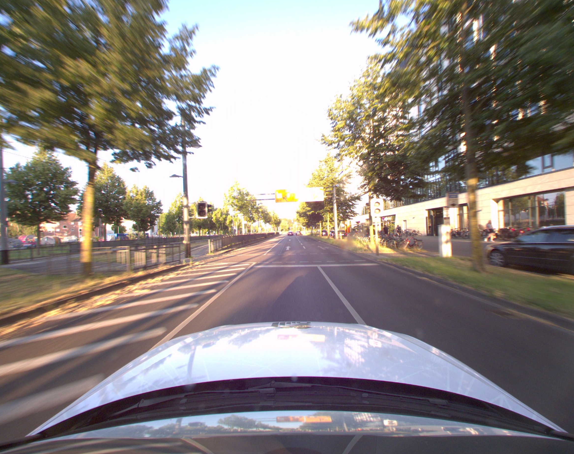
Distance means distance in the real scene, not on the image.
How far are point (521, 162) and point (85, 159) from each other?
11.9 m

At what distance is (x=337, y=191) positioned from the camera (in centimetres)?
3487

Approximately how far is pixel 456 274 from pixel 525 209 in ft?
77.8

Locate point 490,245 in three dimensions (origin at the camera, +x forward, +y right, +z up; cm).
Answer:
(882, 753, -68)

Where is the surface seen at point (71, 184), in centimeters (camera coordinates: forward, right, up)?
(2881, -2577, 500)

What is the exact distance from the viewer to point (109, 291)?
630cm

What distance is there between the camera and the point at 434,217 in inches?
1256

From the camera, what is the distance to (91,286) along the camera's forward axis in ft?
20.7

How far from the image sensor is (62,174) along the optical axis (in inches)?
1113

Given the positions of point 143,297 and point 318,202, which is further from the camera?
point 318,202

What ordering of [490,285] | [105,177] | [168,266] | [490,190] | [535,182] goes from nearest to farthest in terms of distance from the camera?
[490,285] < [168,266] < [535,182] < [490,190] < [105,177]

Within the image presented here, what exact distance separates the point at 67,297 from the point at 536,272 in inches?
504

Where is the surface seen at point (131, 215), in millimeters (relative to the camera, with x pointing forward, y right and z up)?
(26856, -17387, 1255)

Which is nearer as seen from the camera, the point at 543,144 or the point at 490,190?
the point at 543,144

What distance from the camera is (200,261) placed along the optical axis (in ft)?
41.9

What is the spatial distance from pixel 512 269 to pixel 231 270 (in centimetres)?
947

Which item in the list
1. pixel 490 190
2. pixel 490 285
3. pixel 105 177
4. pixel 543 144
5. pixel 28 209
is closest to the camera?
pixel 490 285

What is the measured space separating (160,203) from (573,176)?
55.9 m

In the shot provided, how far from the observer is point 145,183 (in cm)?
4800

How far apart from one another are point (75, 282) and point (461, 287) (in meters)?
10.4

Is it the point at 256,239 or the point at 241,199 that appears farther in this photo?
the point at 256,239

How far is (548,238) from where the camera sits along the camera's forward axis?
6878 mm

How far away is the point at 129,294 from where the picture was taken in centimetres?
605
